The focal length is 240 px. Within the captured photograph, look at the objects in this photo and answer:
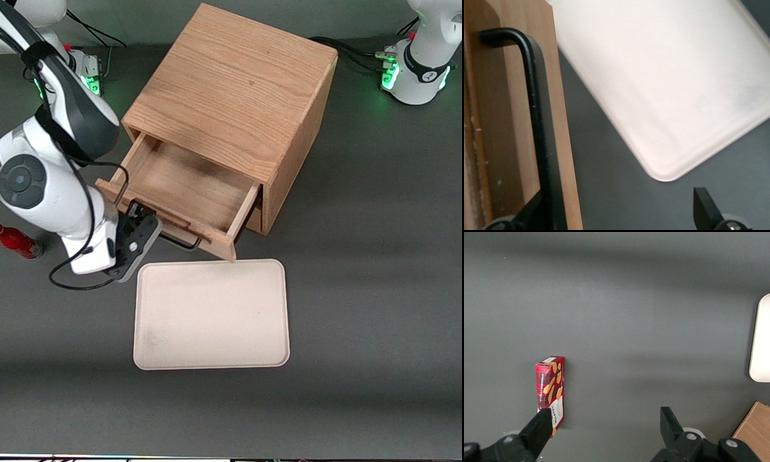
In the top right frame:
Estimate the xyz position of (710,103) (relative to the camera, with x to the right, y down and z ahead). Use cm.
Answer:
(15.4, -1.9, 37.4)

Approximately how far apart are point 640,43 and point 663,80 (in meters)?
0.074

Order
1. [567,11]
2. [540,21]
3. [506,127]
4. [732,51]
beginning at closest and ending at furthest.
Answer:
[506,127], [540,21], [732,51], [567,11]

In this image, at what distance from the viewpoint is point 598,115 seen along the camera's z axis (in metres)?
0.417

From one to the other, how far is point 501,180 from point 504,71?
0.071 m

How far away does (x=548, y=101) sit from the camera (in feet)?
0.483

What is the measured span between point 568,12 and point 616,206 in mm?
352

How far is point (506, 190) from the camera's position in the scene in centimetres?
15.1

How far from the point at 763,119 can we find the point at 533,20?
0.352 meters

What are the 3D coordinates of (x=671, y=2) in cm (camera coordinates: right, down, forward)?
(9.1, -18.8, 38.2)

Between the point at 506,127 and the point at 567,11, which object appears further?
the point at 567,11

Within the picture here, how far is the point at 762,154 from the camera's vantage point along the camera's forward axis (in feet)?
1.182

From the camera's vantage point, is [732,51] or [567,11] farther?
[567,11]

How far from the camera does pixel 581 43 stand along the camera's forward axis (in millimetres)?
417

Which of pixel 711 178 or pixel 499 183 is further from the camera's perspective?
pixel 711 178

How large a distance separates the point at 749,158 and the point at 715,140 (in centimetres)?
6.1

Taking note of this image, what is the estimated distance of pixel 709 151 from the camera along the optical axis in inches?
14.90

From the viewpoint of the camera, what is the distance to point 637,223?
0.411m

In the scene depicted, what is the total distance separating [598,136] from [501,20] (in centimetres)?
27.4

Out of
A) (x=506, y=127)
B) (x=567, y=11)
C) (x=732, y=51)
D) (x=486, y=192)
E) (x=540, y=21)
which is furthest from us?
(x=567, y=11)

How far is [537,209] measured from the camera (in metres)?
0.126

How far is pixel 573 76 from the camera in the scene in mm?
424

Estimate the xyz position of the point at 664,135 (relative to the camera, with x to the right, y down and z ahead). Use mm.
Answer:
(79, 34, 394)
